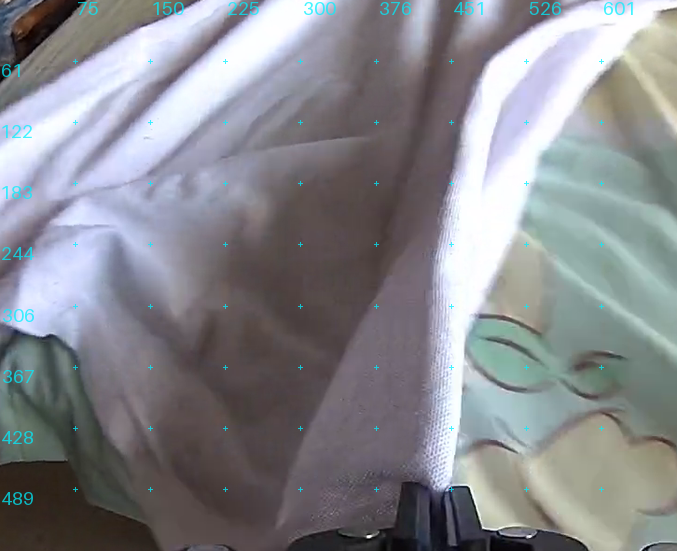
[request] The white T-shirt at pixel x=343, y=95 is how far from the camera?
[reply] 13.6 inches
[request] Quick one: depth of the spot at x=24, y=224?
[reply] 13.1 inches
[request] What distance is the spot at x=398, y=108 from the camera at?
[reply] 12.8 inches
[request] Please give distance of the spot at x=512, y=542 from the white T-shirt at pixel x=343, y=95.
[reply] 11.2 inches
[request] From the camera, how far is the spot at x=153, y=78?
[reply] 15.2 inches
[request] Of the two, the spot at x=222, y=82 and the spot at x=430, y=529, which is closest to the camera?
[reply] The spot at x=430, y=529
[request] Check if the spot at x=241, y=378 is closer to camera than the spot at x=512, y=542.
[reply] Nope
